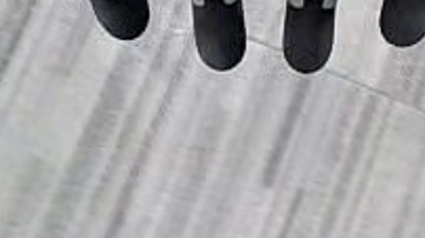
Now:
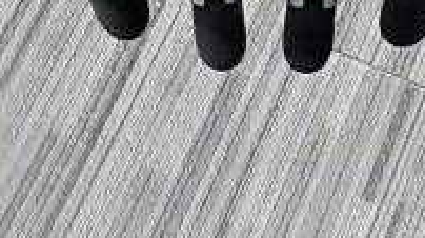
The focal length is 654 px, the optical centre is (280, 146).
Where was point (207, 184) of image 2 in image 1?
[99, 173]
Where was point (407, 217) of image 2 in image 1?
[306, 203]
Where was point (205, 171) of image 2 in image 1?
[97, 160]
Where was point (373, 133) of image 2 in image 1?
[272, 117]
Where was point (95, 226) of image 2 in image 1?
out of view
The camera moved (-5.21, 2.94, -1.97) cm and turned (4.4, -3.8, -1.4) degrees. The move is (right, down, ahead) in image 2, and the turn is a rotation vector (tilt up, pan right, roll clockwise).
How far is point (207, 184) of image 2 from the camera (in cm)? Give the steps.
Match in image 1: (99, 173)
Lens distortion: small
With the camera's turn undone = (99, 173) rotated by (-4.4, 3.8, 1.4) degrees = (143, 219)
Shift in x = 143 − 207 = -64 px
Pixels from centre = 143 − 280 = -137 px
Depth = (focal length × move right − pixels from centre × move ahead) ÷ shift = (654 × (-5.21) − (-137) × (-1.97)) ÷ (-64) = (-3407.34 − 269.89) ÷ (-64) = -3677.23 ÷ (-64) = 57.5 cm
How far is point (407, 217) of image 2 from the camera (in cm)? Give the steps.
Match in image 1: (306, 203)
Lens distortion: small
With the camera's turn undone = (306, 203) rotated by (-4.4, 3.8, 1.4) degrees = (348, 256)
Shift in x = 348 − 407 = -59 px
Pixels from centre = 348 − 280 = 68 px
Depth = (focal length × move right − pixels from centre × move ahead) ÷ shift = (654 × (-5.21) − 68 × (-1.97)) ÷ (-59) = (-3407.34 − (-133.96)) ÷ (-59) = -3273.38 ÷ (-59) = 55.5 cm
